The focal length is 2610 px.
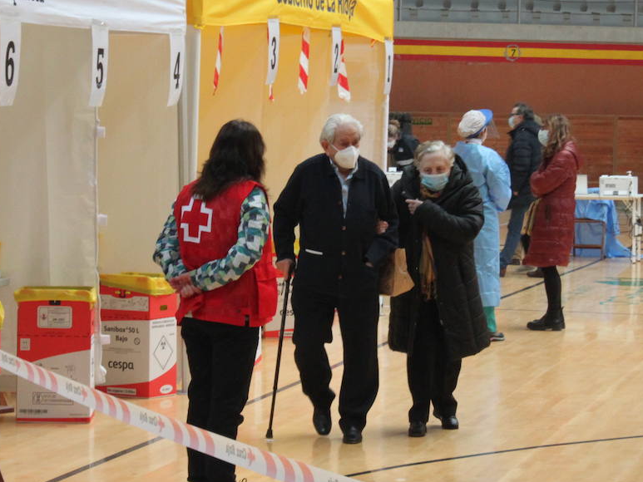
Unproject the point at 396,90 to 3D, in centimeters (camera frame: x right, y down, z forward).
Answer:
(122, -246, 4250)

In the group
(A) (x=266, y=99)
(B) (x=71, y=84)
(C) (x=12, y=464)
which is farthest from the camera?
(A) (x=266, y=99)

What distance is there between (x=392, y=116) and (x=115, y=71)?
2142 centimetres

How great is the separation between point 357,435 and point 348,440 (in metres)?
0.05

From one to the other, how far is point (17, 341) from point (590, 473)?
3.35m

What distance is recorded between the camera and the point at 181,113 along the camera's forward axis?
1411 cm

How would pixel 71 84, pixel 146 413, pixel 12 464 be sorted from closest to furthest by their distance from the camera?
pixel 146 413 < pixel 12 464 < pixel 71 84

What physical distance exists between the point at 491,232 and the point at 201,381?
6926mm

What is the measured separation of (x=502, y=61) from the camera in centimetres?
4223

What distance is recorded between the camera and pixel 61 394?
8939 mm

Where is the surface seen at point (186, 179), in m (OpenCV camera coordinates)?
(-0.72, -0.33, 14.02)

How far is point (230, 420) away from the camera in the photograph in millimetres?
9770

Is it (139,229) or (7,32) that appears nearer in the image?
(7,32)

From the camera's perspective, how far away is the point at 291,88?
19.0m

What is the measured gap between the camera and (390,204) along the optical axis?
11.9 meters

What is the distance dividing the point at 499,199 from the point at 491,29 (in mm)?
25944

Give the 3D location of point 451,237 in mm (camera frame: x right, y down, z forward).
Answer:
(602, -17, 12103)

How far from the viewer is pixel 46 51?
45.2 ft

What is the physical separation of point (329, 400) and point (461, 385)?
9.22 ft

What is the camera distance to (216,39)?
1517cm

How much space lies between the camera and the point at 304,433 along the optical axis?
12648 mm

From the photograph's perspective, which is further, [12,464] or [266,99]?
[266,99]

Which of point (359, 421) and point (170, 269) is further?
point (359, 421)
